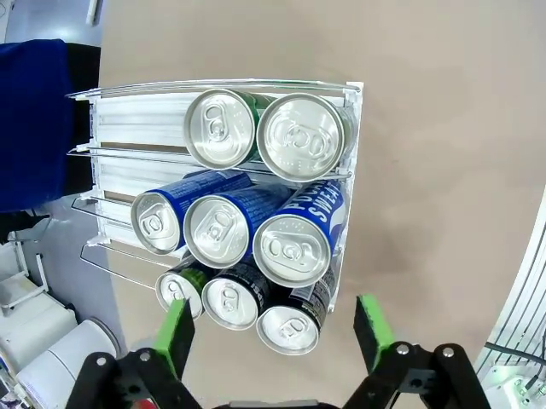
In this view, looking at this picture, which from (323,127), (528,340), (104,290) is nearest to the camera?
(323,127)

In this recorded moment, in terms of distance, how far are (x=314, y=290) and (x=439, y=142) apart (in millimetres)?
189

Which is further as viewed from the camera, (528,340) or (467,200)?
(528,340)

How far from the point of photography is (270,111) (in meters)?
0.172

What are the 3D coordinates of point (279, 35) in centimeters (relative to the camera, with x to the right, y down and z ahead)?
(0.1, -18.9, 28.0)

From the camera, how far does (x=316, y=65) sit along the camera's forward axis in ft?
0.924

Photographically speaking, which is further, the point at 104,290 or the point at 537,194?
the point at 104,290

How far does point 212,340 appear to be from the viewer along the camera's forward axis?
44.9cm

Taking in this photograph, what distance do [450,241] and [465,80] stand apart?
170mm

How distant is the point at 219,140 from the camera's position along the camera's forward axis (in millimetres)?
186

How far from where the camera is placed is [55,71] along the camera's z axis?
412mm

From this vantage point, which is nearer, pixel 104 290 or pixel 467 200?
pixel 467 200

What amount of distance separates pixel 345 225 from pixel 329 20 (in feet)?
0.705

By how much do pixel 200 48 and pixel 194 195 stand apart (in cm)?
19.3

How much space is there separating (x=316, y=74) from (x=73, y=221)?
214.7 cm

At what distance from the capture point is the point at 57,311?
207.9 centimetres

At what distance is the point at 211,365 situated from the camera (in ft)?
1.546

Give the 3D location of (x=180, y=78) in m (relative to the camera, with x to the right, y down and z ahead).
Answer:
(-0.116, -0.164, 0.325)

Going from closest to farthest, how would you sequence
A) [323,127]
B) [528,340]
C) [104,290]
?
1. [323,127]
2. [528,340]
3. [104,290]

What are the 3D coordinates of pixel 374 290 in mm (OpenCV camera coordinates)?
(113, 85, 342)

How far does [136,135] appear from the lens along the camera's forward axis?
0.367m

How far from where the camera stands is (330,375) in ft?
1.323

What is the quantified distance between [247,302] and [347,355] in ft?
0.723
